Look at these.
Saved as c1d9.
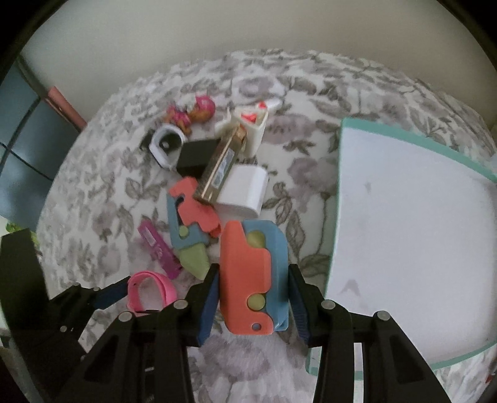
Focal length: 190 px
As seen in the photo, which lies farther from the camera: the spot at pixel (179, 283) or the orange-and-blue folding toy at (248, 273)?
The spot at pixel (179, 283).

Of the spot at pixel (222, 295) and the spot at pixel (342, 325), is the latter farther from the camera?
No.

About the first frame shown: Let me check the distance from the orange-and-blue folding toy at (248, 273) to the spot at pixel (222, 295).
2.2 centimeters.

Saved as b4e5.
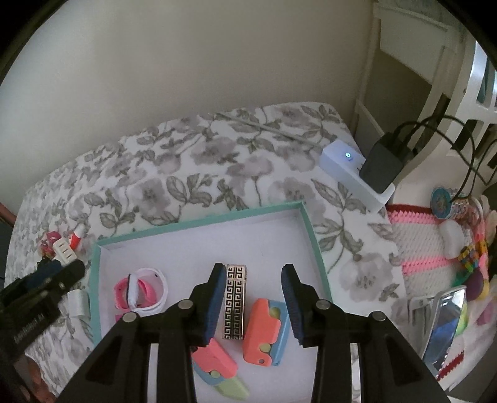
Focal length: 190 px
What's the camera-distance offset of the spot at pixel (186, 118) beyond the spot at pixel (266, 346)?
19.8 centimeters.

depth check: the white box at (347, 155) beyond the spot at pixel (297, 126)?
No.

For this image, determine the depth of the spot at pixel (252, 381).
15.0 centimeters.

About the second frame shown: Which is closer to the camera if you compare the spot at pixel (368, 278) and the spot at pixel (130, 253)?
The spot at pixel (368, 278).

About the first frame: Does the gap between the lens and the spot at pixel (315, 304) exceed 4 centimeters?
Yes.

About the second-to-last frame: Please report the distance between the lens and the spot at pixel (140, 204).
22.3 centimeters.

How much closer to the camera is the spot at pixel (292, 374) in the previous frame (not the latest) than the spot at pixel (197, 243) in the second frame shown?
10.3 centimeters.

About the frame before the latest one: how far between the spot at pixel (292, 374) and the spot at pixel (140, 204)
26.1 centimeters.

